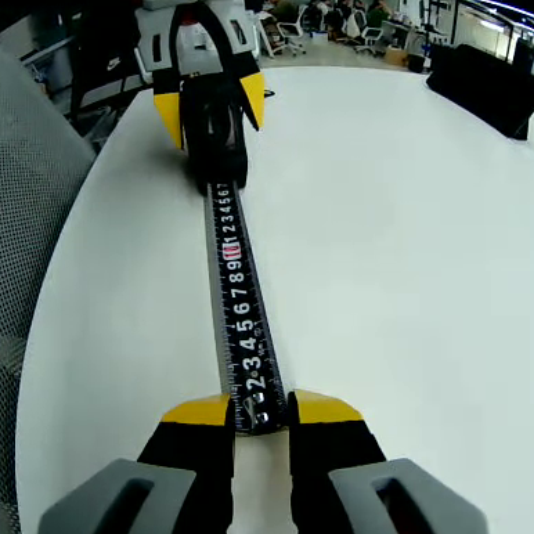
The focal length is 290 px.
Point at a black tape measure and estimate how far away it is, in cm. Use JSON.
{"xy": [252, 381], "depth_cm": 11.9}
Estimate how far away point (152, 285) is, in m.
0.176
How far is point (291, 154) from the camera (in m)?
0.266
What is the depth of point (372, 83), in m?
0.433
